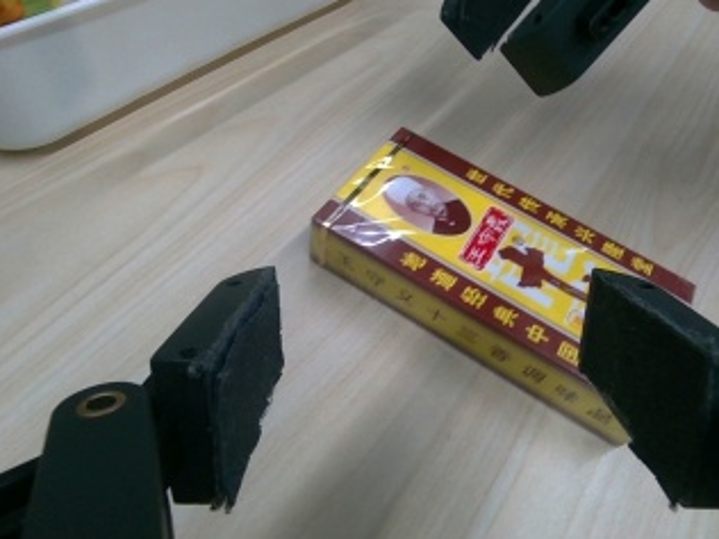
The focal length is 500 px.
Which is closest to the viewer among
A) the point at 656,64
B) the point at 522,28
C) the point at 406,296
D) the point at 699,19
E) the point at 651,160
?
the point at 522,28

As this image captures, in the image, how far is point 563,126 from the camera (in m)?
0.240

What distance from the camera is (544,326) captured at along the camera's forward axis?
0.475ft

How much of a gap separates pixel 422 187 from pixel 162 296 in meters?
0.094

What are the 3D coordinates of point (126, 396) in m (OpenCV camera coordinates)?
(-0.030, 0.017, 0.066)

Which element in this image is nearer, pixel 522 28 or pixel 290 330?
pixel 522 28

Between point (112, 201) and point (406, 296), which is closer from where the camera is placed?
point (406, 296)

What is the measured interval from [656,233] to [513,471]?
5.09 inches

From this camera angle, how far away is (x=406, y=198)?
0.551ft

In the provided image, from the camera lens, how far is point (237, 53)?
239 millimetres

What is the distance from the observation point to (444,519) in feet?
0.447

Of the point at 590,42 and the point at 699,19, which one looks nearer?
the point at 590,42

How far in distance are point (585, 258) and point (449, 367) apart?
5.9 centimetres

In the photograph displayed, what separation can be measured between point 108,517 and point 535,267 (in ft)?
0.453

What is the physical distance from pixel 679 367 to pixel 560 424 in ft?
0.311

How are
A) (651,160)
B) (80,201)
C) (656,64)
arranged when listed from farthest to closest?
(656,64) > (651,160) > (80,201)

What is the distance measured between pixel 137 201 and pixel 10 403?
77 millimetres

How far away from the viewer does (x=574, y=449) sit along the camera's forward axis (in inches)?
5.90

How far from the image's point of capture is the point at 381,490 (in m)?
0.139

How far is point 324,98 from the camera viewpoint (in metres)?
0.228

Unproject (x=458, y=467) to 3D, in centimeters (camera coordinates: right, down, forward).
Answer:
(2.9, 5.9, 14.4)

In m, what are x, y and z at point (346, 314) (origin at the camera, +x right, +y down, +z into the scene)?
(-0.004, 0.015, 0.168)

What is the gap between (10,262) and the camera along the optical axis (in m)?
0.165
